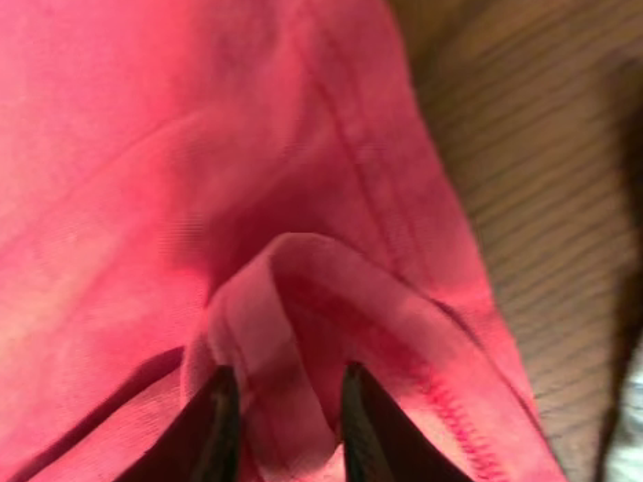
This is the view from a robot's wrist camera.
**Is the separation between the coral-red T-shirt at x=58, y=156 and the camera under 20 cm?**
yes

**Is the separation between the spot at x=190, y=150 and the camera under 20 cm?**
yes

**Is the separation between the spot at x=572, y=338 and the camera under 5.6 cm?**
no

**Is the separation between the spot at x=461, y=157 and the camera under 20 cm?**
yes

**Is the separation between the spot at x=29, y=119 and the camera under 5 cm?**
no

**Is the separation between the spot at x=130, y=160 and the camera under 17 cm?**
yes

